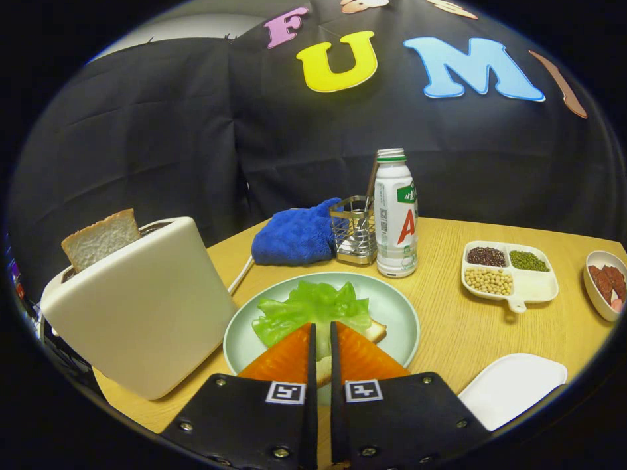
[INFO] the blue cloth z distance from camera: 37.0 cm.
[INFO] the white bottle vs the pale green plate nearer camera: The pale green plate.
[INFO] Euclidean the blue cloth at (295, 234)–the white bottle at (396, 214): 18.4 cm.
